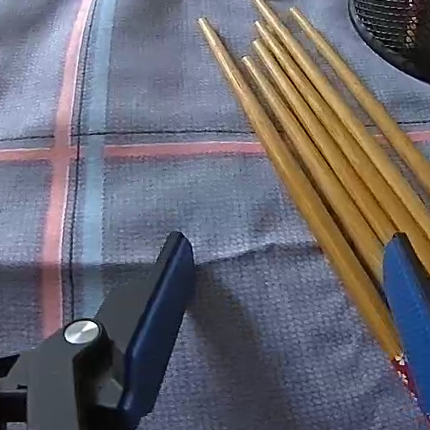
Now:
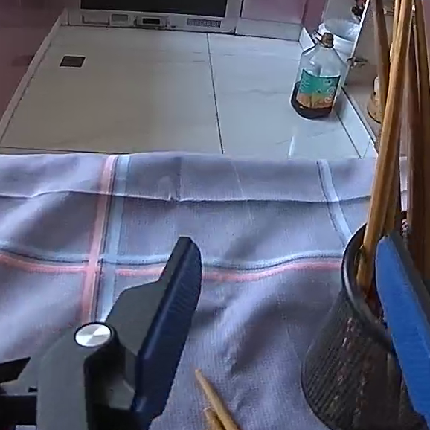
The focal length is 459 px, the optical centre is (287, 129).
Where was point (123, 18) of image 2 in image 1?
out of view
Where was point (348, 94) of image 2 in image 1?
out of view
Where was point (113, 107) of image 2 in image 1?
out of view
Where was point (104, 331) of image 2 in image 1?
on the gripper
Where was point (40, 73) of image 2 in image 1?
out of view
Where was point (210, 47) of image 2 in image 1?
out of view
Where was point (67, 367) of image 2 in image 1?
on the gripper
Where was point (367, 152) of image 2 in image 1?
out of view
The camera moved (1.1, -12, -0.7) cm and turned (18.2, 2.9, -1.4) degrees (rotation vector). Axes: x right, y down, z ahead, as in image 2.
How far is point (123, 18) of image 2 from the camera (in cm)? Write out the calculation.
Same point in image 1: out of view, so can't triangulate
Depth ≈ 218.2 cm
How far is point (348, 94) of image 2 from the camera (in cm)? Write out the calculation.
Same point in image 1: out of view, so can't triangulate
Depth ≈ 187.2 cm
